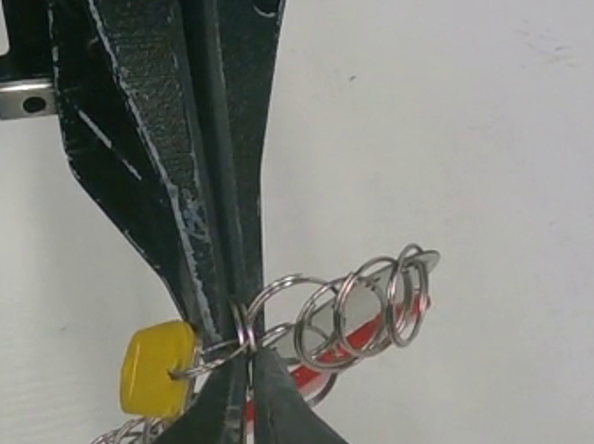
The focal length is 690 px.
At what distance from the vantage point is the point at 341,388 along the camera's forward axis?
15.59 inches

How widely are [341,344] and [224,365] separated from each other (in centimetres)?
3.0

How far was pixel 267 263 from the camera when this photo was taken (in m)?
0.430

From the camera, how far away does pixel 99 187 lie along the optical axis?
18.1 centimetres

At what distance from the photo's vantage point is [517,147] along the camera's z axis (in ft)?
1.770

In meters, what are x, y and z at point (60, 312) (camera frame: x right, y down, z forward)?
(-0.134, 0.051, 0.380)

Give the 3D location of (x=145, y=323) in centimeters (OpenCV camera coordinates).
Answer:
(-8.8, 5.8, 38.8)

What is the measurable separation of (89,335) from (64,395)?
0.122 feet

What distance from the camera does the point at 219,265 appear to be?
0.149 m

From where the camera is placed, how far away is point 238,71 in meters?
0.147

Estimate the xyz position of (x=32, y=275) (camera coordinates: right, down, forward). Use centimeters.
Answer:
(-15.3, 3.1, 38.8)

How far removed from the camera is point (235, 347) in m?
0.147

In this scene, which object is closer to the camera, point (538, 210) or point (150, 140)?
point (150, 140)

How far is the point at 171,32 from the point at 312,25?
1.425 feet

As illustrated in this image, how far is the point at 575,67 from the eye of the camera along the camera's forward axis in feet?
1.998

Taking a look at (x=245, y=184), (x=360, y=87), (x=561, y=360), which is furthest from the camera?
(x=360, y=87)

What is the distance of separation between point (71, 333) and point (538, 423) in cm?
28.3

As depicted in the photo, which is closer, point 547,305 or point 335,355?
point 335,355

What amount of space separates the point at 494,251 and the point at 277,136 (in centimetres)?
16.9

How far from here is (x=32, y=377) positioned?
1.169ft

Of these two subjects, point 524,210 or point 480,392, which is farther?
point 524,210

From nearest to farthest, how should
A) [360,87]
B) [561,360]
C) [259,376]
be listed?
[259,376], [561,360], [360,87]

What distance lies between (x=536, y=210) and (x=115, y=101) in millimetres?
404
